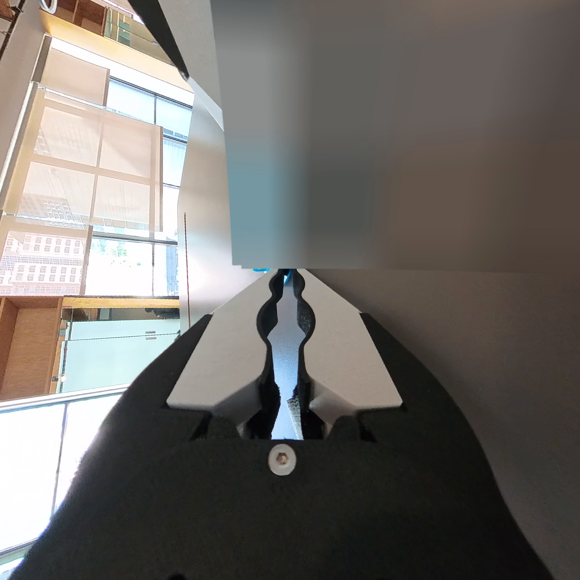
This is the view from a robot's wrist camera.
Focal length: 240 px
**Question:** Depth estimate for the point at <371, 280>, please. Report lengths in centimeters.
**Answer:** 10.4 cm.

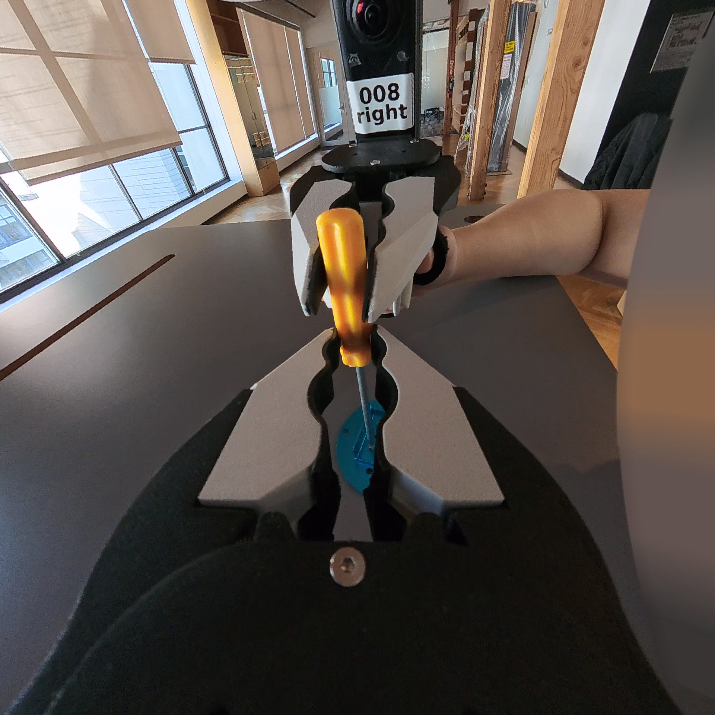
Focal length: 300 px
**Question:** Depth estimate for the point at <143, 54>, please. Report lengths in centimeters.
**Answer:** 371.6 cm.

